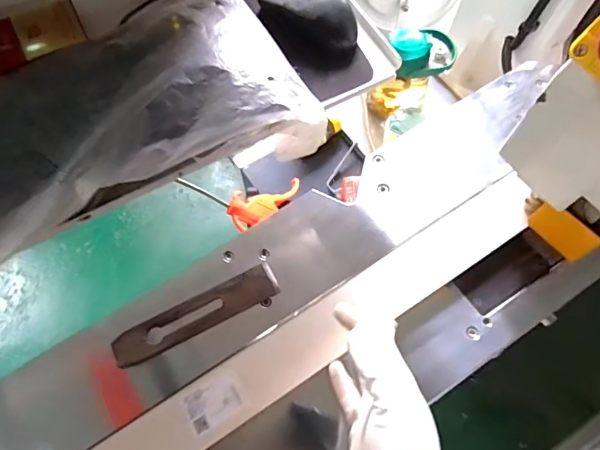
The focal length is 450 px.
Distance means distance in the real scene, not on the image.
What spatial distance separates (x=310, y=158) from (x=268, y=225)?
45.7 centimetres

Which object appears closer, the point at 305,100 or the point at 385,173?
the point at 305,100

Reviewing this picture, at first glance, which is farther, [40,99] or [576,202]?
[576,202]

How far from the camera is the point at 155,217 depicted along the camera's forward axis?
5.139ft

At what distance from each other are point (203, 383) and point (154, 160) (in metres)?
0.23

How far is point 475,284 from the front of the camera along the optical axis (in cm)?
51.0

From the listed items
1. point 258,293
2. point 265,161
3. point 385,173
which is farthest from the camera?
point 265,161

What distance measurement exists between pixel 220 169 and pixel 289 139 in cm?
72.9

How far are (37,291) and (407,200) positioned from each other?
54.05 inches

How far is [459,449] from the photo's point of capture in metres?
1.34

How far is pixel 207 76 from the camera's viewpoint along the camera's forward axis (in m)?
0.37

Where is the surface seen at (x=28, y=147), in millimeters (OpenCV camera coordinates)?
(-236, -68, 368)

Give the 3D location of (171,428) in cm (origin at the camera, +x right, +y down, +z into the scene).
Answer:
(-12.6, 19.5, 43.9)

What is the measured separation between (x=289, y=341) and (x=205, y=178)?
1214 millimetres

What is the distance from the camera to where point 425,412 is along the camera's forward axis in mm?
349

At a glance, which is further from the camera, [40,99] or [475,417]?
[475,417]

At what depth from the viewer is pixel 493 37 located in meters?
0.86

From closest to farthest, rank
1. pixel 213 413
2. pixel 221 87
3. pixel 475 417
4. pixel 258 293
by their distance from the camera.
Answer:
pixel 221 87 < pixel 213 413 < pixel 258 293 < pixel 475 417

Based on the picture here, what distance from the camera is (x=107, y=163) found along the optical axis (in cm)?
34.3

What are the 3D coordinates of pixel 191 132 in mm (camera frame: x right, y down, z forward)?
(-90, -76, 358)

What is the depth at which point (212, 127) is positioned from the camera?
35.9cm

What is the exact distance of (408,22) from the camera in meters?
1.49

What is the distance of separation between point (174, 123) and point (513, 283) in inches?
15.44
